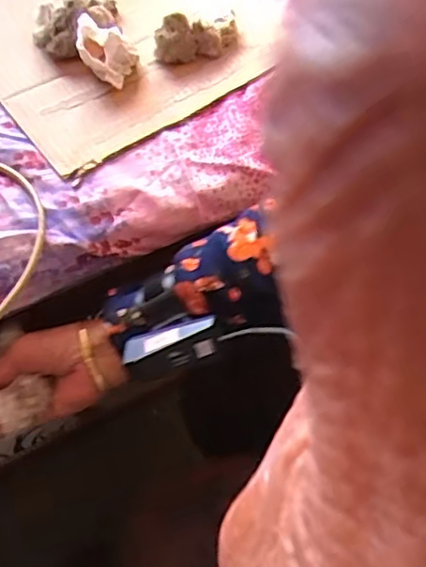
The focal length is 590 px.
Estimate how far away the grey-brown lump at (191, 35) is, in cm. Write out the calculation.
Endpoints: (153, 38), (239, 35)
Real span ≈ 7.8 cm
Apparent span = √((239 − 153)² + (38 − 35)²) = 86 px
Depth = focal length × real span ÷ apparent span = 590 × 7.8 ÷ 86 = 53.5 cm
